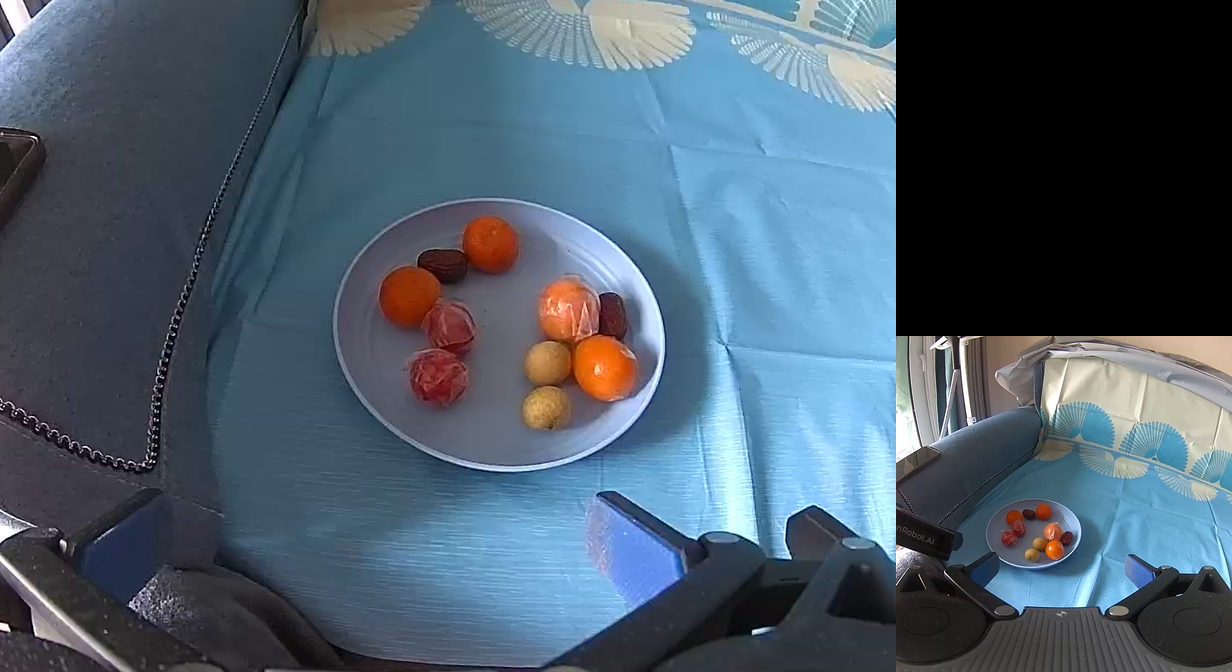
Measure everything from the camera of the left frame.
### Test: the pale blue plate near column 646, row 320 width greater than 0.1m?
yes

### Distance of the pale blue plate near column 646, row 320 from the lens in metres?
0.368

